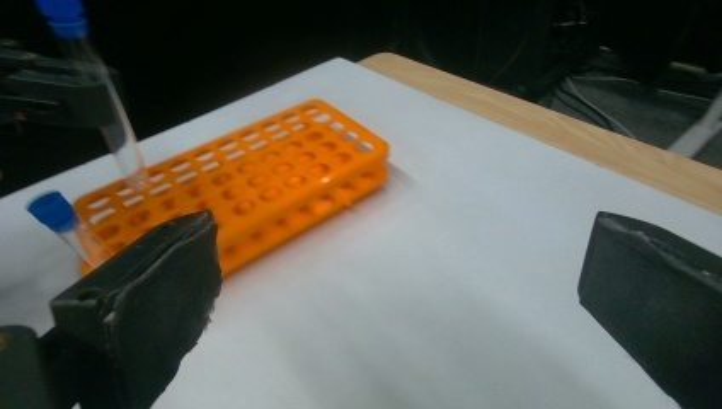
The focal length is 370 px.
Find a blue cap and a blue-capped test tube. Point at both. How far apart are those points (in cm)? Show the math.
Blue cap: at (51, 208), depth: about 19.1 cm
Blue-capped test tube: at (80, 55), depth: about 17.6 cm
Gap in the image plane: about 7.8 cm
Depth gap = 19.1 - 17.6 = 1.5 cm
Total distance = sqrt(gap in the image plane^2 + depth gap^2) = sqrt(7.8^2 + 1.5^2) = 7.9 cm
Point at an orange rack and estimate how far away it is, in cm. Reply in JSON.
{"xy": [290, 169], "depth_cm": 30.9}
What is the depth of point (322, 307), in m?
0.26
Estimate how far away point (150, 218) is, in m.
0.28
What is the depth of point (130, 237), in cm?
26.4
